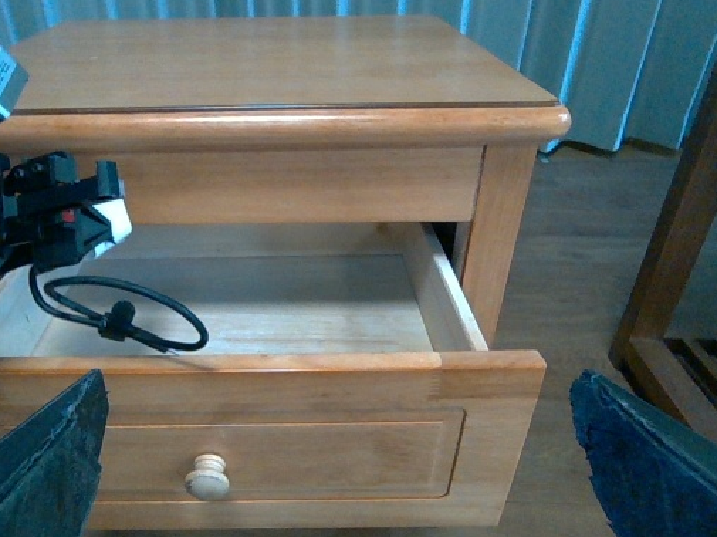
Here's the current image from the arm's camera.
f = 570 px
The drawer knob is on the left or the right of the end effector?
=> left
Give the along-axis distance from the fingertip plane to the drawer knob.
=> 13.9 cm
